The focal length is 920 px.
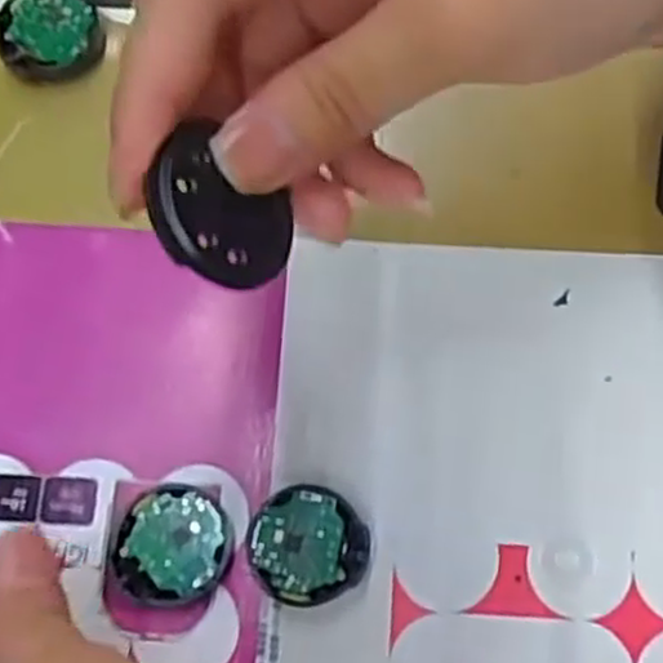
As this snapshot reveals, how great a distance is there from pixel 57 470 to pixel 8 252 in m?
0.065

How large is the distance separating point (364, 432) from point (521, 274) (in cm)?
6.4

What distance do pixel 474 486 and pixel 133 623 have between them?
0.318 ft

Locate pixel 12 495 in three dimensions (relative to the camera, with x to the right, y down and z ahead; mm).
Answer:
(-86, 44, 260)

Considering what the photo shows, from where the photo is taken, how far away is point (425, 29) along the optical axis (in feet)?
0.488

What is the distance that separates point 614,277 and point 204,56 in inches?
6.14

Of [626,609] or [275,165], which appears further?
[626,609]

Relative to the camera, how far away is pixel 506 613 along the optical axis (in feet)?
0.811

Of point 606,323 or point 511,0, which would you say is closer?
point 511,0

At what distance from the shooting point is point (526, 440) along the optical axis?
256mm

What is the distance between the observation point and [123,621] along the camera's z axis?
0.252 metres

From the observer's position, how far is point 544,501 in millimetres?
252

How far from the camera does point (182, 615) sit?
0.251 metres

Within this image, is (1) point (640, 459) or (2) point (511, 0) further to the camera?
(1) point (640, 459)

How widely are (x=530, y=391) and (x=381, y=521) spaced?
0.055 metres

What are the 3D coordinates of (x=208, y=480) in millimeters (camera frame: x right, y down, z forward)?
(-33, 40, 258)

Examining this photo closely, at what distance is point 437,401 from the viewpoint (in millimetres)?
259

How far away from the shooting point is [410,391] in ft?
0.850

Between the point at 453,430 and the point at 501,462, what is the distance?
0.052ft

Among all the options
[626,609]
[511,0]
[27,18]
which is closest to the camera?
[511,0]

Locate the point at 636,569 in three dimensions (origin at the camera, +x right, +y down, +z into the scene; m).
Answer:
(0.082, 0.064, 0.247)

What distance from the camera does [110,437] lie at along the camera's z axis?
0.860 feet

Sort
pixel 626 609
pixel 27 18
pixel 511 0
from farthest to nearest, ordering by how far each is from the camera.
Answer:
pixel 27 18, pixel 626 609, pixel 511 0
